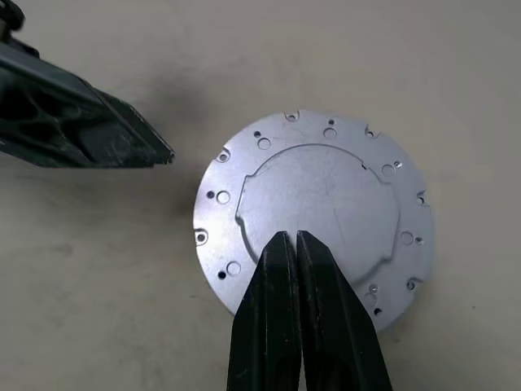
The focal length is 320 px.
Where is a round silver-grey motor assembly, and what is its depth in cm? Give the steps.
Location: (321, 174)
Edges: (196, 203), (433, 231)
Size in the image = √((433 − 196)² + (231 − 203)²) = 239 px
Real size ≈ 8.3 cm
Depth = focal length × real size ÷ size in the image = 320 × 8.3 ÷ 239 = 11.1 cm
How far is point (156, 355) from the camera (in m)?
0.14
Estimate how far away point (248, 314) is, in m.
0.07
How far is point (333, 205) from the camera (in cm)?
11.1
